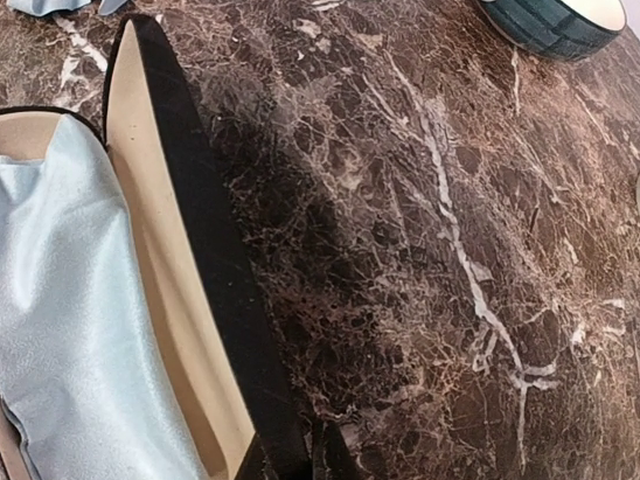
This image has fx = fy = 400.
Input: Which is nearest the camera out of the point at (18, 254) and the point at (273, 75)?
Output: the point at (18, 254)
Input: Which is nearest the camera out of the point at (91, 210) and the point at (415, 419)?
Output: the point at (91, 210)
Input: Which is nearest the camera out of the point at (158, 422) and the point at (192, 72)?
Output: the point at (158, 422)
Input: How far away does the point at (418, 199) sit from the point where this was shot in centimeters?
Output: 18.4 cm
Input: I need the actual distance from the point at (91, 210) to the point at (18, 254), not the on-screen one. [centimeters]
Output: 2.9 cm
Input: What's the spatial distance between the point at (158, 422) and the point at (192, 72) in centimeters?
Output: 15.6 cm
Input: Any idea how far the point at (418, 199) is from the point at (273, 75) in centimeters?
Output: 9.3 cm
